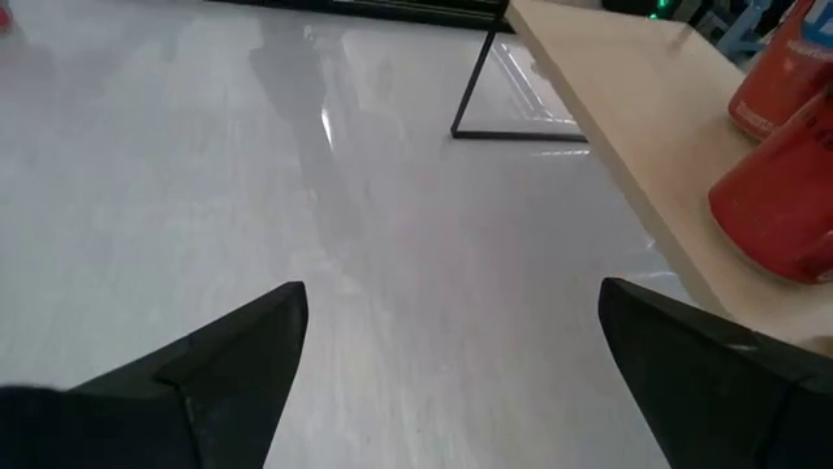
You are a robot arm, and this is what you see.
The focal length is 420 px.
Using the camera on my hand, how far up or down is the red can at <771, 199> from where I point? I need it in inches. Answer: 0.1 inches up
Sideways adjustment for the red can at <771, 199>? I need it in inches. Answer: 5.9 inches to the right
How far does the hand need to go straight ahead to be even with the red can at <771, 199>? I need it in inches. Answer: 3.4 inches
